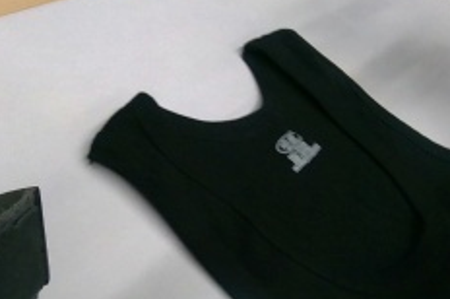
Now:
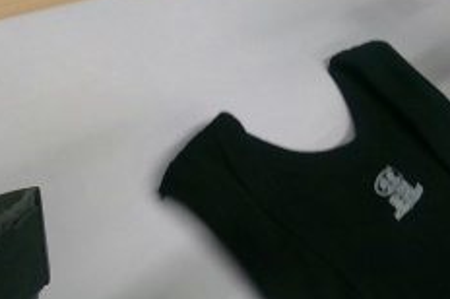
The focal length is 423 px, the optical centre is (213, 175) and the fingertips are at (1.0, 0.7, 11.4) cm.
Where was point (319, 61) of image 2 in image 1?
[233, 49]
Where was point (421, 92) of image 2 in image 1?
[323, 70]
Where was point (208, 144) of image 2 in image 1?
[128, 118]
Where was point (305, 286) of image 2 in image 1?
[211, 225]
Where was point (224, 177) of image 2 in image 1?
[142, 144]
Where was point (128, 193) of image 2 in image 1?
[63, 160]
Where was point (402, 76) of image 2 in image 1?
[306, 58]
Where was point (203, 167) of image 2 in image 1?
[124, 137]
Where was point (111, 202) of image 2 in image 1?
[48, 168]
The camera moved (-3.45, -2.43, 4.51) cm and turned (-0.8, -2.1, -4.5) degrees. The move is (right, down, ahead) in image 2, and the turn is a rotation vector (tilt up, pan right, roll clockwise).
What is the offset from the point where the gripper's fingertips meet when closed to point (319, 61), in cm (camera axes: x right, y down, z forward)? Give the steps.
In image 1: (233, 49)
Lens distortion: small
Corrected for the turn = (233, 49) rotated by (0.8, 2.1, 4.5) degrees = (259, 45)
Disparity in x = 259 - 319 = -60 px
Pixels from centre = 259 - 213 = 46 px
Depth = (focal length * move right - pixels from centre * move ahead) / disparity = (423 * (-3.45) - 46 * 4.51) / (-60) = (-1459.35 - 207.46) / (-60) = -1666.81 / (-60) = 27.8 cm
Right of the camera = (x - centre x) * depth / focal length = (319 - 213) * 27.8 / 423 = 7.0 cm
Down from the camera = (y - centre y) * depth / focal length = (61 - 175) * 27.8 / 423 = -7.5 cm
Offset = (right, down, depth) - fingertips = (7.0, -7.5, 27.8) - (1.0, 0.7, 11.4) = (6.0, -8.2, 16.4) cm
Between the fingers? no
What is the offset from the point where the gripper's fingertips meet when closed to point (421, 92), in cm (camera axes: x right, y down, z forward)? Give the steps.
In image 1: (323, 70)
Lens distortion: small
Corrected for the turn = (323, 70) rotated by (0.8, 2.1, 4.5) degrees = (348, 72)
Disparity in x = 348 - 421 = -73 px
Pixels from centre = 348 - 213 = 135 px
Depth = (focal length * move right - pixels from centre * move ahead) / disparity = (423 * (-3.45) - 135 * 4.51) / (-73) = (-1459.35 - 608.85) / (-73) = -2068.2 / (-73) = 28.3 cm
Right of the camera = (x - centre x) * depth / focal length = (421 - 213) * 28.3 / 423 = 13.9 cm
Down from the camera = (y - centre y) * depth / focal length = (92 - 175) * 28.3 / 423 = -5.6 cm
Offset = (right, down, depth) - fingertips = (13.9, -5.6, 28.3) - (1.0, 0.7, 11.4) = (12.9, -6.3, 16.9) cm
Between the fingers? no
